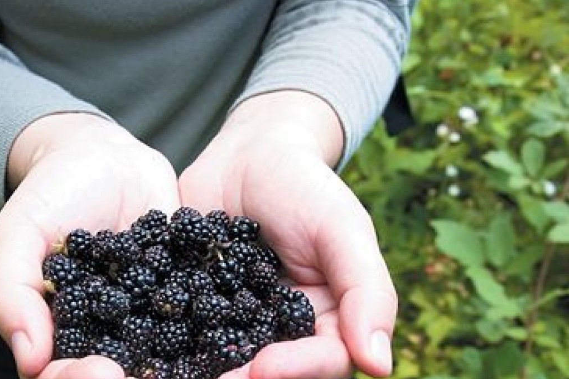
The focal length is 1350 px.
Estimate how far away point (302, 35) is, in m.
0.60
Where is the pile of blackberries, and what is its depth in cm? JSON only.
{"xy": [172, 299], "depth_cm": 54.9}
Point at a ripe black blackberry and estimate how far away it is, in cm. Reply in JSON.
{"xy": [294, 314], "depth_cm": 51.8}
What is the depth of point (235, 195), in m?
0.57
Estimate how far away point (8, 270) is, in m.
0.50
